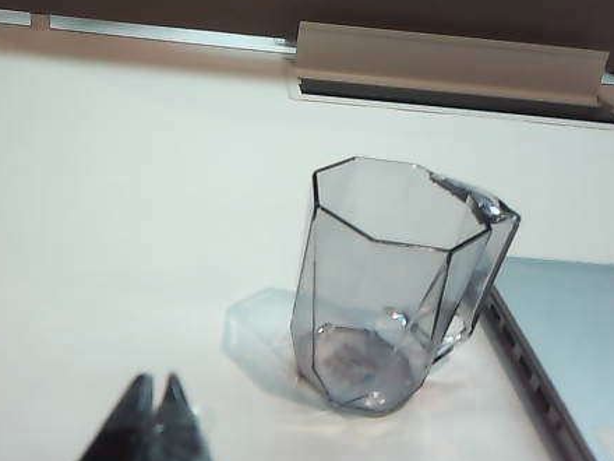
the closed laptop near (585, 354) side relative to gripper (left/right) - Right.
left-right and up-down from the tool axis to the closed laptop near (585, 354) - Right by 20 cm, then down by 17 cm.
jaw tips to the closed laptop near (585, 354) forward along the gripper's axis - 17 cm.
